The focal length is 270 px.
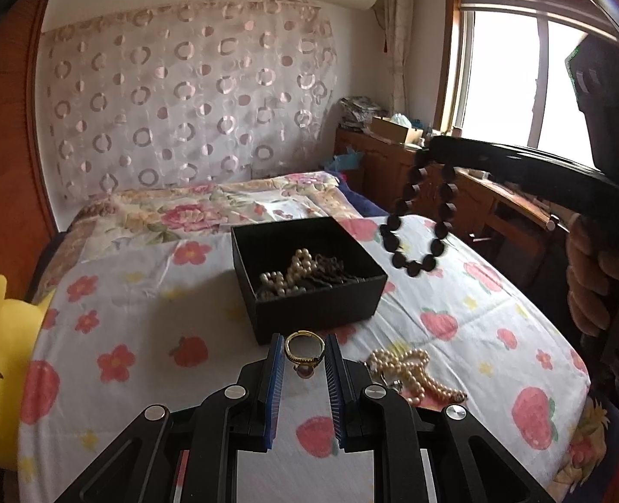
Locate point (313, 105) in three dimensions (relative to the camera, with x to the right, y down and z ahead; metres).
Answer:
(0.039, -1.202, 1.937)

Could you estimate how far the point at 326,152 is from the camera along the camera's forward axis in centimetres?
222.6

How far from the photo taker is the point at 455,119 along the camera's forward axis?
65.12 inches

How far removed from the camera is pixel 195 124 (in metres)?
1.657

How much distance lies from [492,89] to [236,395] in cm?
217.8

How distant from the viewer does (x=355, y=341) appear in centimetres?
24.2

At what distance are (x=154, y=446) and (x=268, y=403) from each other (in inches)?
1.46

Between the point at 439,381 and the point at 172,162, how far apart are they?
2.062 metres

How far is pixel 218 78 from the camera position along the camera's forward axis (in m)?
1.538

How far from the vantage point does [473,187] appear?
1.196 m

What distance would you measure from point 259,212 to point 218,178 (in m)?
1.168

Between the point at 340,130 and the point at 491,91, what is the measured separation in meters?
1.322

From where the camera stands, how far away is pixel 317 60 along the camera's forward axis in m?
1.731

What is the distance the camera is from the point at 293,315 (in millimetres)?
220

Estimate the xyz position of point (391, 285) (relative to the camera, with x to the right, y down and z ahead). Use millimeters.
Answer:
(103, 41, 320)

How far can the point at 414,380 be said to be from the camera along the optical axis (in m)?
0.202

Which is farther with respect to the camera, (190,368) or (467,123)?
(467,123)

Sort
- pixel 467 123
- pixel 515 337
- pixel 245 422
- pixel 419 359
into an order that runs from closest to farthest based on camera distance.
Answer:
pixel 245 422 → pixel 419 359 → pixel 515 337 → pixel 467 123

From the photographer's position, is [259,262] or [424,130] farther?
[424,130]

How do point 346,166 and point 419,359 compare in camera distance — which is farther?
point 346,166

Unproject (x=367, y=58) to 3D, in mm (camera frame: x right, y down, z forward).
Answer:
(515, -1738, 1870)

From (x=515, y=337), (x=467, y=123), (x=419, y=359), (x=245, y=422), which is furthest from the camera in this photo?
(x=467, y=123)

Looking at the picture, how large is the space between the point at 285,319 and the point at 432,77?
220.3 cm
